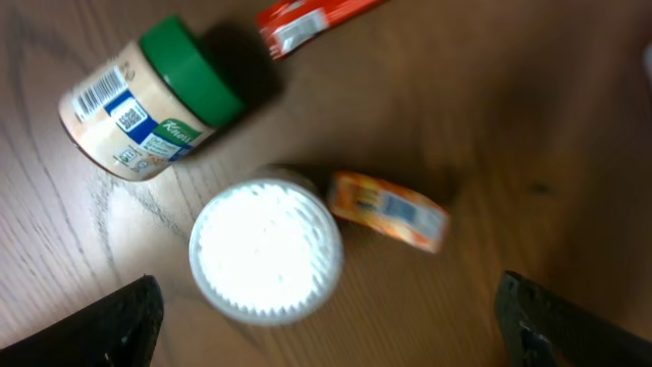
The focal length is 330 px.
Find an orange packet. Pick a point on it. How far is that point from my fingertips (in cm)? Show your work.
Where the fingertips would meet: pixel (322, 303), depth ≈ 9.5 cm
Orange packet: pixel (370, 202), depth ≈ 20.5 cm
Ahead = object depth − fingertip depth = 20.5 − 9.5 = 11.0 cm
Right of the fingertips ≈ 2.9 cm
Down from the fingertips ≈ -2.2 cm
Total distance = √(ahead² + right² + down²) = √(11.0² + 2.9² + (-2.2)²) = 11.6 cm
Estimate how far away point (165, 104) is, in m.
0.173
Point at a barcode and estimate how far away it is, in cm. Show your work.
Pixel: (89, 101)
Opposite edges: (75, 111), (122, 76)
Apparent size = √((122 − 75)² + (111 − 76)²) = 59 px
Physical size ≈ 3.2 cm
Depth = focal length × physical size / apparent size = 330 × 3.2 / 59 = 17.9 cm
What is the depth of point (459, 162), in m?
0.258
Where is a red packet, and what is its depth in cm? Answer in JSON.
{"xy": [295, 19], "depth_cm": 22.0}
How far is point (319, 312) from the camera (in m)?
0.272
